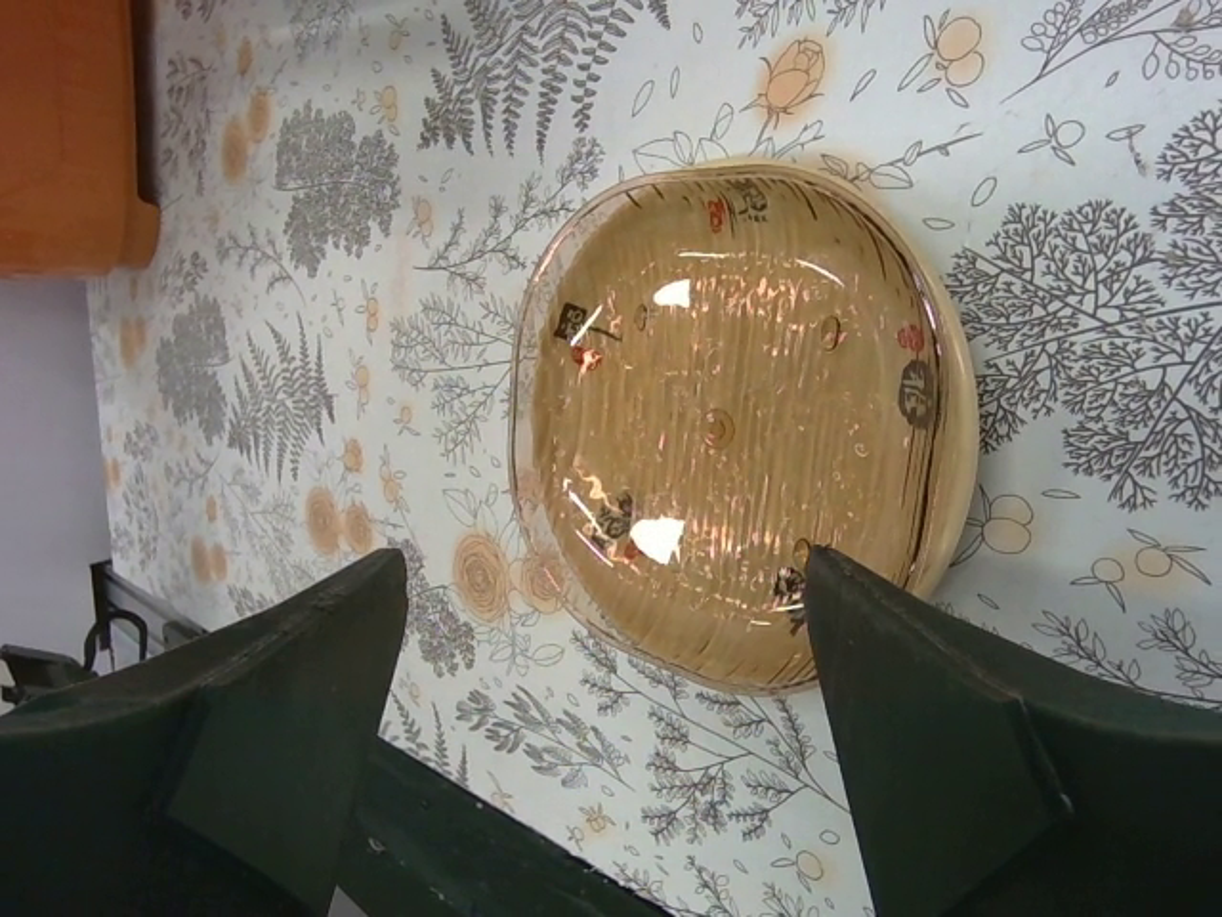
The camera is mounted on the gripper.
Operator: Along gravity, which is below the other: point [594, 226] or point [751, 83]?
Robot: point [751, 83]
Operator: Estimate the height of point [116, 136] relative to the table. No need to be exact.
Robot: approximately 0.03m
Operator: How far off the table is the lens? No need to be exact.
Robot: approximately 0.20m
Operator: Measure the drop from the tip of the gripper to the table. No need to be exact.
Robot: approximately 0.09m
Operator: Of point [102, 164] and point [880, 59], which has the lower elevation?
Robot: point [880, 59]
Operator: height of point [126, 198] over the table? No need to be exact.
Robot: approximately 0.02m
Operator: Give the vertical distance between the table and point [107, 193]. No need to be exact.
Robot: approximately 0.03m
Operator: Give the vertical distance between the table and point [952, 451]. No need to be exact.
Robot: approximately 0.02m
